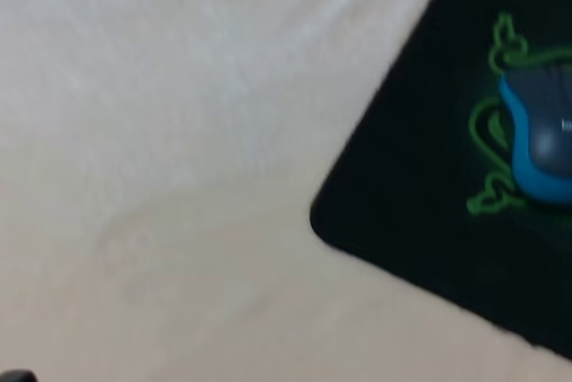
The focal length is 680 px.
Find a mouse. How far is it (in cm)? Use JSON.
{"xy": [560, 131], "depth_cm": 36.6}
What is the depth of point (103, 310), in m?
0.35
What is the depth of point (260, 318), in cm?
35.5
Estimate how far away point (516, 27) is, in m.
0.44
